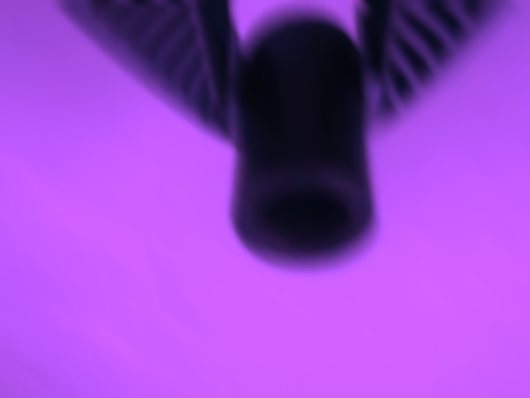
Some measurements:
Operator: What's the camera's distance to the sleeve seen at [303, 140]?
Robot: Roughly 7.1 centimetres.
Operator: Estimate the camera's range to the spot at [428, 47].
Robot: Roughly 6.8 centimetres.
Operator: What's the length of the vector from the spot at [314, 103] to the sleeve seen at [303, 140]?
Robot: Roughly 0.9 centimetres.
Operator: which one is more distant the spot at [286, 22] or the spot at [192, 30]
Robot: The spot at [286, 22].
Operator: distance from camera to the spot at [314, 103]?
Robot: Roughly 7.5 centimetres.
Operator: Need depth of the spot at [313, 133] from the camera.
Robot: Roughly 7.1 centimetres.
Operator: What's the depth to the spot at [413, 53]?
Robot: Roughly 7.1 centimetres.
